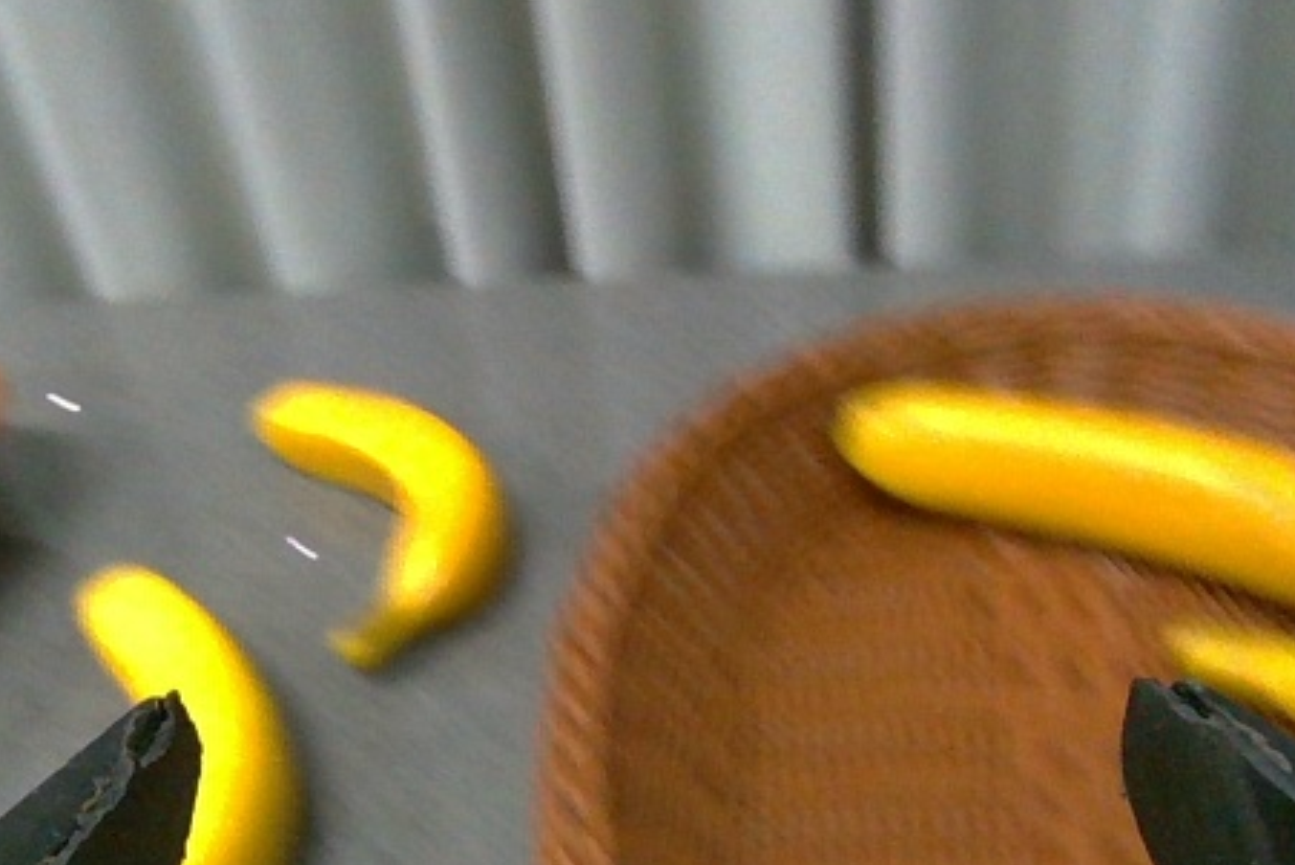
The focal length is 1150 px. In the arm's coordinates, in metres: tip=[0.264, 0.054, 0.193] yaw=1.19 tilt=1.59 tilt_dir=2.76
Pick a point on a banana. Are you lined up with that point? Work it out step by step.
Banana: at (156, 639)
Where the gripper would land if lowered vertically: below the picture
Offset right in the picture ~ -0.154 m
Offset up in the picture ~ 0.215 m
Picture right, in the arm's axes = (cos(yaw), sin(yaw)) = (cos(1.19), sin(1.19)) = (0.372, 0.928)
Picture up, in the arm's axes = (-sin(yaw), cos(yaw)) = (-0.928, 0.372)
Move = offset right * picture right + offset up * picture up = -0.154 * (0.372, 0.928) + 0.215 * (-0.928, 0.372) = (-0.257, -0.063) m
New position = tip + move = (0.264, 0.054) + (-0.257, -0.063) = (0.007, -0.009) m
Length of the move = sqrt((-0.257)**2 + (-0.063)**2) = 0.265 m
Lined up (within 0.02 m)? 0.265 >= 0.02, so no
